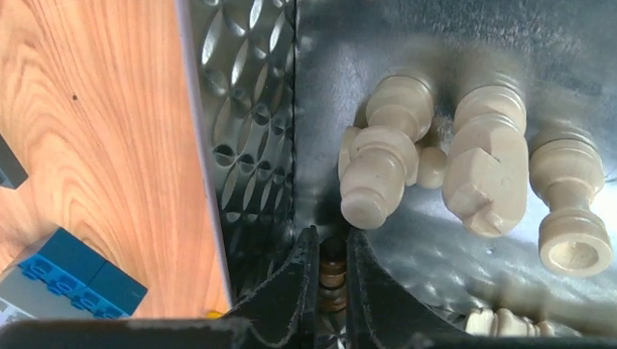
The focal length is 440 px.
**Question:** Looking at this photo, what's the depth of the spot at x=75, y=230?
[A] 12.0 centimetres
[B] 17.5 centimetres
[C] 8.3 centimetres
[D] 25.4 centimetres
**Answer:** D

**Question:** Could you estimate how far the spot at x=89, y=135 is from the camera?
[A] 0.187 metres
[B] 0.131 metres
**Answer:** A

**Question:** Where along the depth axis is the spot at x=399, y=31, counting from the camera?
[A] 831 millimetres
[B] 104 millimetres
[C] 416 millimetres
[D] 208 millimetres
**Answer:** B

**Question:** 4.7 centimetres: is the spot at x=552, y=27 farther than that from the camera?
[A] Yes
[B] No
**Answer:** A

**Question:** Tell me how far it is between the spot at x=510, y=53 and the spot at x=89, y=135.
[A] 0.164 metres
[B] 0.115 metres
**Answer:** A

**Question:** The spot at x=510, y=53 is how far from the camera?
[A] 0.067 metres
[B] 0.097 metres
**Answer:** B

